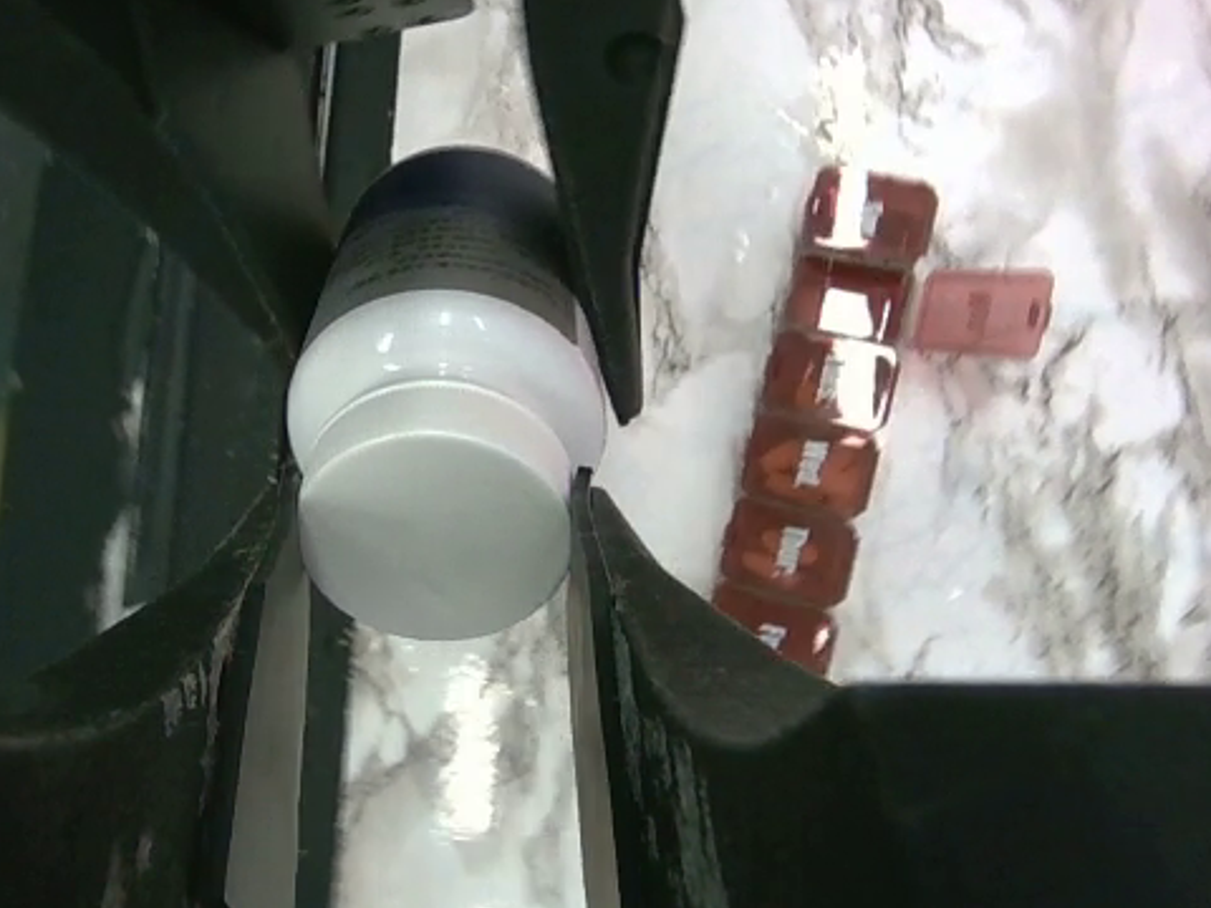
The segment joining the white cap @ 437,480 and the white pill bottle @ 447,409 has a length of 0.9cm.
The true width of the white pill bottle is 4.8cm.
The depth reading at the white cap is 13.1cm.
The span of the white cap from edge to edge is 3.6cm.
